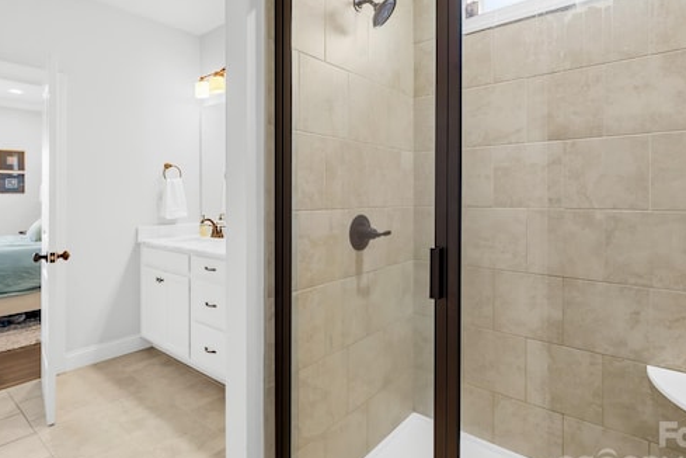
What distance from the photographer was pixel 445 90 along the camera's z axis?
3.47ft

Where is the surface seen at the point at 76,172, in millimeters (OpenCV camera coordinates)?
(-1846, -401, 2936)

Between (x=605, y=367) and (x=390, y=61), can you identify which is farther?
(x=605, y=367)

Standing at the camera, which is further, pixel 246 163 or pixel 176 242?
pixel 176 242

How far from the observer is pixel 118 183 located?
3.16m

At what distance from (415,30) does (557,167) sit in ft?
2.55

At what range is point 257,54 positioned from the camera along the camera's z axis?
1.34 meters

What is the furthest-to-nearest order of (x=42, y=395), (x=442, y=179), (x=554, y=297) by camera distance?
1. (x=42, y=395)
2. (x=554, y=297)
3. (x=442, y=179)

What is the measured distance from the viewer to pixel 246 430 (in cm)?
141

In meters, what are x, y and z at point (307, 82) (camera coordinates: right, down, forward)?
(-0.11, -0.48, 1.33)

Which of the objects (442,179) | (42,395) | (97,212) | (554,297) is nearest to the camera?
(442,179)

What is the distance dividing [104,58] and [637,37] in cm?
325

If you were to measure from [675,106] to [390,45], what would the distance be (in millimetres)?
927

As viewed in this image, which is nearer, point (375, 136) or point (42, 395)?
point (375, 136)

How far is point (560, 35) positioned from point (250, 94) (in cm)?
113

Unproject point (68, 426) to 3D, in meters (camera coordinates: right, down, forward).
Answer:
(-1.42, 1.01, 2.27)

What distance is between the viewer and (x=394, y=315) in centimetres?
125

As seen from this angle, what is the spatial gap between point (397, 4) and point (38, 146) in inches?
254

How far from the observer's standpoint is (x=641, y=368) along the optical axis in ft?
4.60

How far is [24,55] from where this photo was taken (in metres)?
2.67

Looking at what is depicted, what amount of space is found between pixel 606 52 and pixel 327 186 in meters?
1.06

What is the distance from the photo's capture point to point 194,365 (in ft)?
8.99

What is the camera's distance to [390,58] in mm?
1185
